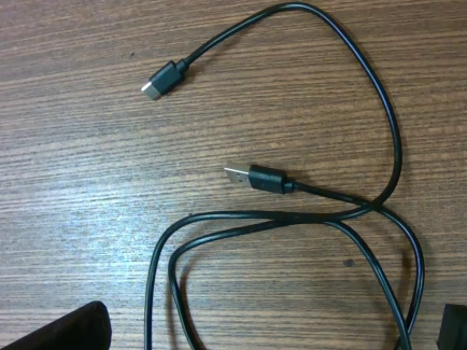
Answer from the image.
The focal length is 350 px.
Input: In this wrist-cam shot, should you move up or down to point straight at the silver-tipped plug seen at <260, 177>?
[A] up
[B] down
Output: A
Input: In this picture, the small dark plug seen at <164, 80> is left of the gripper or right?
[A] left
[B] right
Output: A
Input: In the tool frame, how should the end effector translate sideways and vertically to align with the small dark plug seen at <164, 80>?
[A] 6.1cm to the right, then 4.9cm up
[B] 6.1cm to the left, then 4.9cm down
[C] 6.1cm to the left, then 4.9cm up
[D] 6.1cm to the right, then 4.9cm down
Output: C
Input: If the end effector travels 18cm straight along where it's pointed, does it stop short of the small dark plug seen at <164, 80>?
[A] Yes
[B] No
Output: B
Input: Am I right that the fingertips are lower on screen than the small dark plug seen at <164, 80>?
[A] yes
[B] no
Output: A
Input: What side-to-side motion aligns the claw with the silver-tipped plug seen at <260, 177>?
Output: 1.0cm to the left
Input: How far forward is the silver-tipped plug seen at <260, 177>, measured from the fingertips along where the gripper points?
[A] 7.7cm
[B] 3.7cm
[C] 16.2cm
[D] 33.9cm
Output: A
